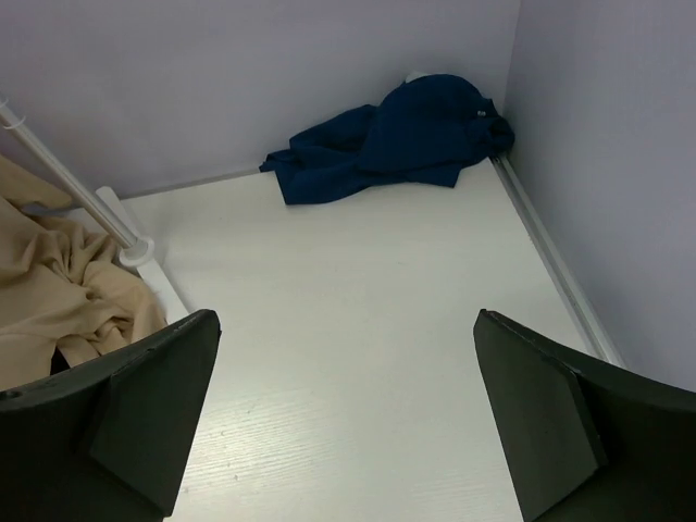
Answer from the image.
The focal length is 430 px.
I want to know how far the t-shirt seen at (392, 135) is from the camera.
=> The t-shirt seen at (392, 135) sits about 0.640 m away.
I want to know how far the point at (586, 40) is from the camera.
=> The point at (586, 40) sits about 0.462 m away.
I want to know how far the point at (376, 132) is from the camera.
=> The point at (376, 132) sits about 0.645 m away.
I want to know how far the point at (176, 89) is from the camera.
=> The point at (176, 89) sits about 0.633 m away.
